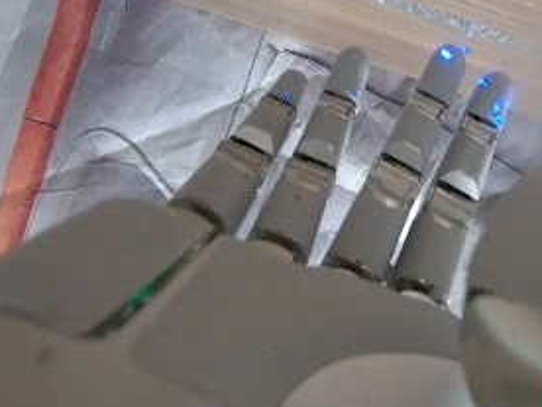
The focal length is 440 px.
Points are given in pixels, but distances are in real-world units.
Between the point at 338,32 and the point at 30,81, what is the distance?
0.37 m

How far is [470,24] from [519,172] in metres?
0.33

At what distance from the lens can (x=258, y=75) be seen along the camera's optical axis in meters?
0.54

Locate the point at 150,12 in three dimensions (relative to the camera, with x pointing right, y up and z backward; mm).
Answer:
(-135, 210, -549)

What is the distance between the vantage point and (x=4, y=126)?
0.58 metres

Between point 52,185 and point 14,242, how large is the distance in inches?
2.89

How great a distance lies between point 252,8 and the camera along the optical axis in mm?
433

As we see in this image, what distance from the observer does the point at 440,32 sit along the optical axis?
0.29 metres

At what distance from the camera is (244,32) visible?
21.03 inches

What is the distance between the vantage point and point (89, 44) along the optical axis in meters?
0.57

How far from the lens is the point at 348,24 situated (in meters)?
0.36

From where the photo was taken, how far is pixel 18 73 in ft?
1.89

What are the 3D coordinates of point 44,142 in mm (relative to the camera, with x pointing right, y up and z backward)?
(-252, 70, -586)

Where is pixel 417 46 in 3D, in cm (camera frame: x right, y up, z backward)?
(12.9, 12.8, -35.7)

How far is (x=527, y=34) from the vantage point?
236 millimetres

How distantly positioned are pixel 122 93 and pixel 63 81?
65 millimetres
